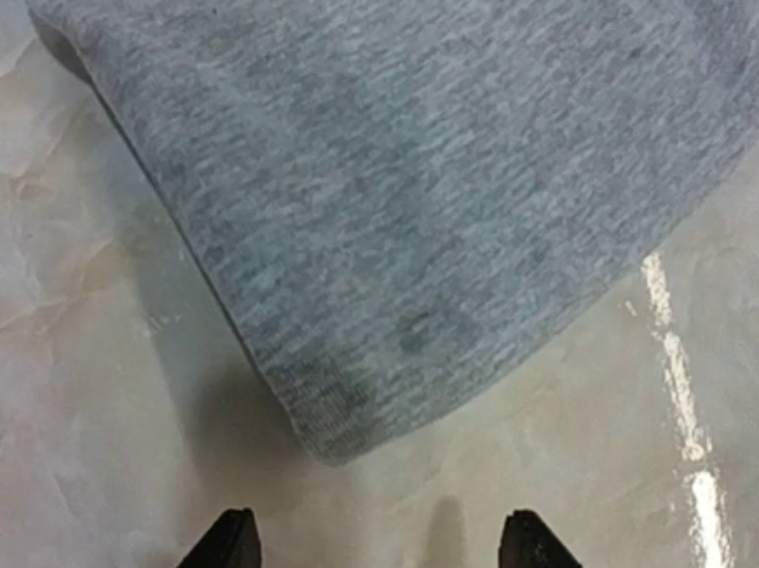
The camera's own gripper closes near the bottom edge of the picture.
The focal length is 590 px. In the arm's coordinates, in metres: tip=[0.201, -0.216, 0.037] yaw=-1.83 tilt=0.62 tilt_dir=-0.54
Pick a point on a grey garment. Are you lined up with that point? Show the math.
Grey garment: at (423, 74)
Where the gripper would land if it went straight down: (349, 489)
Gap right in the picture ~ 0.014 m
Gap up in the picture ~ 0.096 m
Picture right, in the arm's axes = (cos(yaw), sin(yaw)) = (cos(-1.83), sin(-1.83)) = (-0.256, -0.967)
Picture up, in the arm's axes = (-sin(yaw), cos(yaw)) = (0.967, -0.256)
Move = gap right * picture right + gap up * picture up = 0.014 * (-0.256, -0.967) + 0.096 * (0.967, -0.256) = (0.089, -0.038) m
Target = tip + move = (0.201, -0.216) + (0.089, -0.038) = (0.290, -0.254) m
Length of the move = sqrt(0.089**2 + (-0.038)**2) = 0.097 m
Lined up (within 0.02 m)? 0.097 >= 0.02, so no
